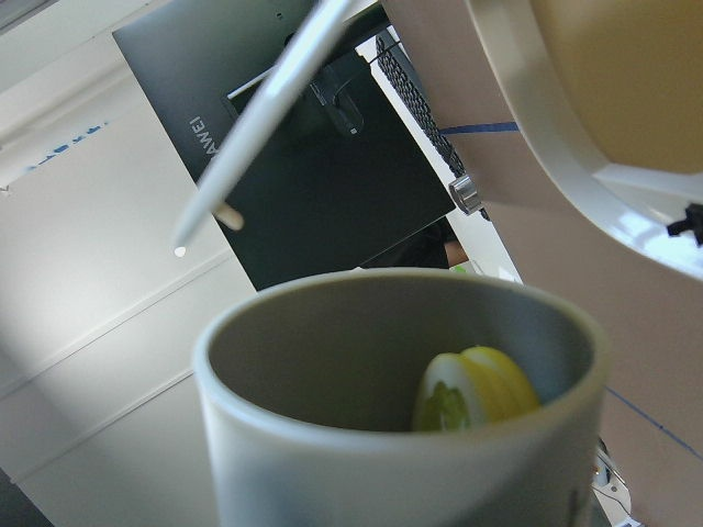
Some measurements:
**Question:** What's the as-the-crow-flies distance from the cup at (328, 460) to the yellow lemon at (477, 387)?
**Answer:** 49 mm

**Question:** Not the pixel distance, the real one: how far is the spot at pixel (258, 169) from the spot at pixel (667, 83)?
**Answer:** 656 mm

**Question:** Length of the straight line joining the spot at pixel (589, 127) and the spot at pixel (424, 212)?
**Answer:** 589 mm

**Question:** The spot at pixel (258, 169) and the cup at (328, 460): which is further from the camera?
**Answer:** The spot at pixel (258, 169)

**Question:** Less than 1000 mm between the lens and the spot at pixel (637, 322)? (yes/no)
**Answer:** Yes

